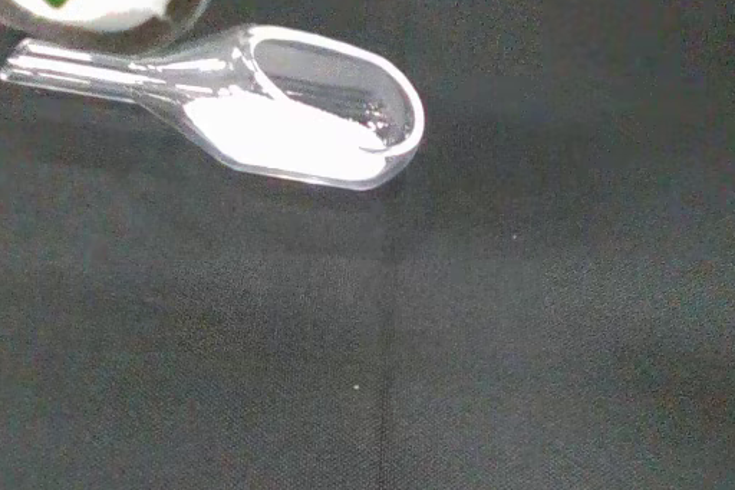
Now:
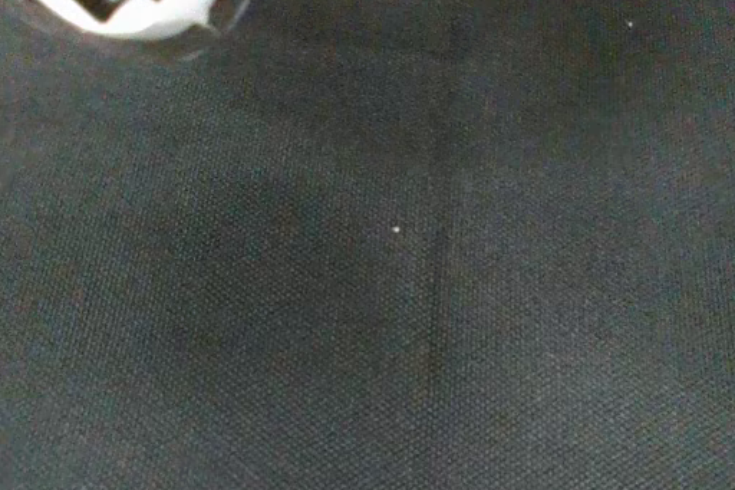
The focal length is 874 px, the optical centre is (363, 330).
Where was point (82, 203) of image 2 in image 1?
[141, 367]
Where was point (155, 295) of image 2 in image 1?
[194, 432]
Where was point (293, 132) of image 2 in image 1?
[285, 313]
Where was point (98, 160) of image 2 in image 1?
[151, 335]
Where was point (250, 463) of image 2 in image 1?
out of view
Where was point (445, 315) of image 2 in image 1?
[391, 443]
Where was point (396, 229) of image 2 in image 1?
[357, 382]
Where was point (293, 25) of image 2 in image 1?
[283, 234]
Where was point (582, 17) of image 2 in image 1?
[483, 227]
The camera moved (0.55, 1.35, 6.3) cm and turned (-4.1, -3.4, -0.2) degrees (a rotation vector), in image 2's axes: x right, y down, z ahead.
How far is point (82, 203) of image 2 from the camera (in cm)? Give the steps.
Same point in image 1: (141, 367)
Lens distortion: small
Without the rotation = (141, 367) rotated by (4.1, 3.4, 0.2) degrees = (196, 304)
Disparity in x = 196 - 82 = 114 px
Pixels from centre = 196 - 363 = -167 px
Depth = (focal length · move right - pixels from centre · move ahead) / disparity = (874 · 0.55 - (-167) · 6.3) / 114 = (480.7 - (-1052.1)) / 114 = 1532.8 / 114 = 13.4 cm
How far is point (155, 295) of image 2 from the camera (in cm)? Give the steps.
Same point in image 1: (194, 432)
Lens distortion: small
Without the rotation = (194, 432) rotated by (4.1, 3.4, 0.2) degrees = (248, 368)
Disparity in x = 248 - 155 = 93 px
Pixels from centre = 248 - 363 = -115 px
Depth = (focal length · move right - pixels from centre · move ahead) / disparity = (874 · 0.55 - (-115) · 6.3) / 93 = (480.7 - (-724.5)) / 93 = 1205.2 / 93 = 13.0 cm
